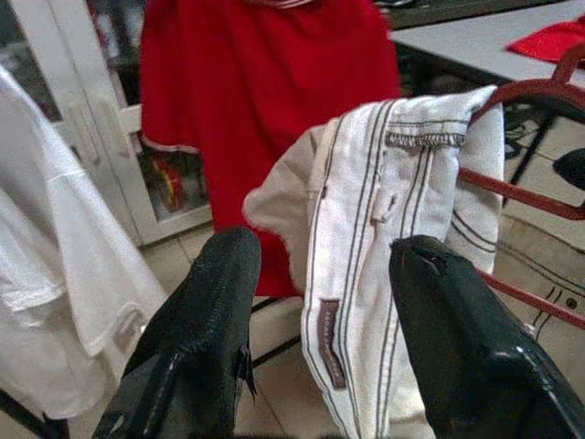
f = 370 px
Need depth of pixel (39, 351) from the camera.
499 mm.
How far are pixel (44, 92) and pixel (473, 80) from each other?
876 mm.
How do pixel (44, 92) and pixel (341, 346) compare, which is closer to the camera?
Pixel (341, 346).
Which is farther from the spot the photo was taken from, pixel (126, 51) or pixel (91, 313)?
Pixel (126, 51).
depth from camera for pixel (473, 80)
524 mm.
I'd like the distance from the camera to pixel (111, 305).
458 mm.
